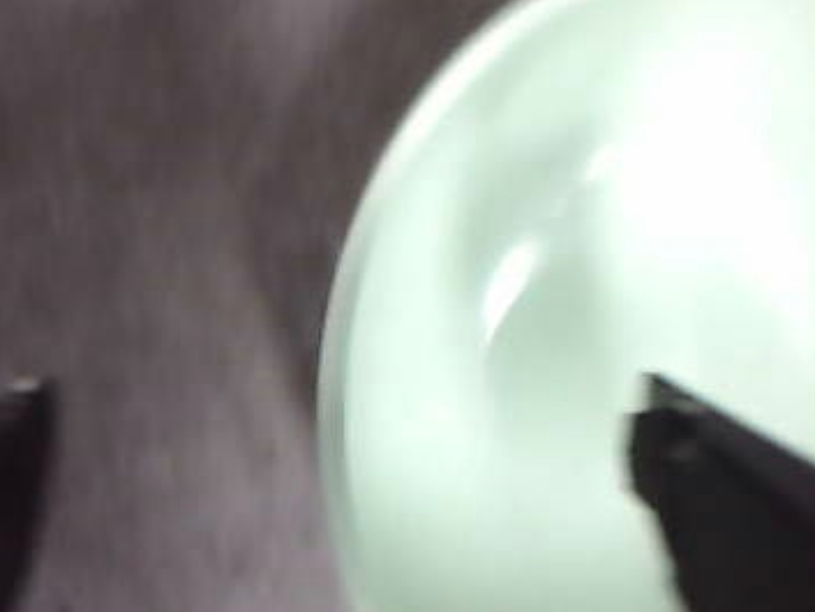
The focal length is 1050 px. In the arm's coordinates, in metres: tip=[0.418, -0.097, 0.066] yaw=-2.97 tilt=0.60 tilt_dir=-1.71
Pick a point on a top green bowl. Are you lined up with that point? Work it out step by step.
Top green bowl: pixel (751, 165)
Where the gripper would land, going straight down: (344, 412)
Error right in the picture ~ 0.081 m
Error up in the picture ~ 0.044 m
Picture right, in the arm's axes = (cos(yaw), sin(yaw)) = (cos(-2.97), sin(-2.97)) = (-0.985, -0.171)
Picture up, in the arm's axes = (-sin(yaw), cos(yaw)) = (0.171, -0.985)
Move = error right * picture right + error up * picture up = 0.081 * (-0.985, -0.171) + 0.044 * (0.171, -0.985) = (-0.072, -0.057) m
Goal = tip + move = (0.418, -0.097) + (-0.072, -0.057) = (0.346, -0.154) m
Distance to move = sqrt((-0.072)**2 + (-0.057)**2) = 0.092 m
Lined up (within 0.02 m)? 0.092 >= 0.02, so no
